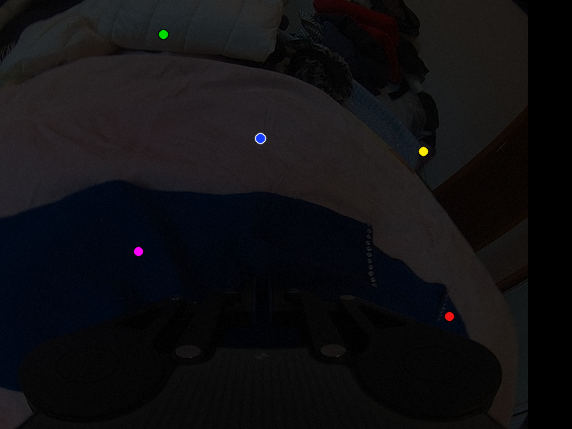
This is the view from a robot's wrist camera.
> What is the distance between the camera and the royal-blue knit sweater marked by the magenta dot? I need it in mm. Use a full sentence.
Measured from the camera, the royal-blue knit sweater marked by the magenta dot is 137 mm away.
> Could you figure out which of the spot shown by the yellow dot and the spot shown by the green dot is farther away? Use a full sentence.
In this photo, of the spot shown by the yellow dot and the spot shown by the green dot, the more distant one is the spot shown by the yellow dot.
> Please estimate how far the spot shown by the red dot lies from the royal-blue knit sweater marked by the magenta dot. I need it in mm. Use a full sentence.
The vector from the spot shown by the red dot to the royal-blue knit sweater marked by the magenta dot has a length of 377 mm.
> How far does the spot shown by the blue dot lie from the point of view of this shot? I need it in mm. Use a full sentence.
The photo places the spot shown by the blue dot at a depth of 249 mm.
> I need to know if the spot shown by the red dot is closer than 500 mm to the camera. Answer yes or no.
Yes
